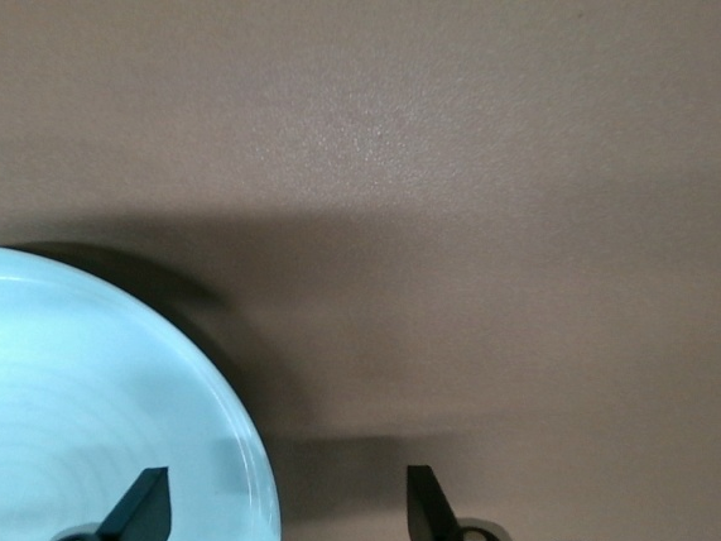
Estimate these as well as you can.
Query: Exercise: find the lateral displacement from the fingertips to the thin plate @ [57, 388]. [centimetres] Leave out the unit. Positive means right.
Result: -7.5
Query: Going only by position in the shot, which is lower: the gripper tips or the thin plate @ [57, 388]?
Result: the gripper tips
